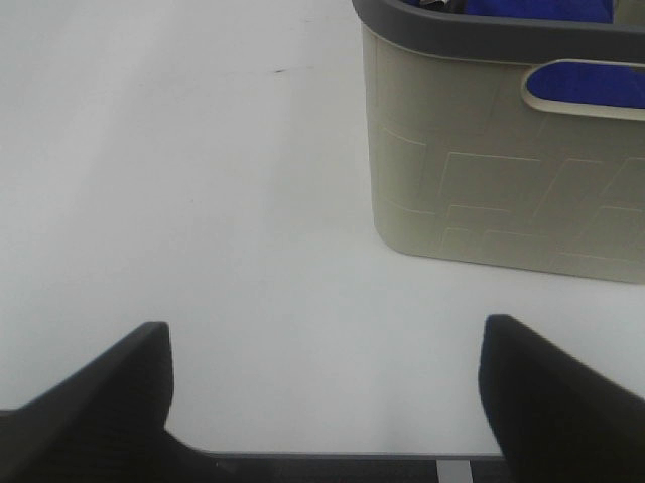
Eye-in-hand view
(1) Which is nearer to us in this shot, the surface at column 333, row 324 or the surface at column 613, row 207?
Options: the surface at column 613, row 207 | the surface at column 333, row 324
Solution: the surface at column 613, row 207
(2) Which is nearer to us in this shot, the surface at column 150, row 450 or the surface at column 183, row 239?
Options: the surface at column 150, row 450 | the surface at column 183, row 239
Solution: the surface at column 150, row 450
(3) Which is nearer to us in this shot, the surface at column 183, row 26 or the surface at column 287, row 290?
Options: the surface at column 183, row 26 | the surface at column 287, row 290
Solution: the surface at column 287, row 290
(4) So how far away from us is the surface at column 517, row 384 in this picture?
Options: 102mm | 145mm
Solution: 102mm
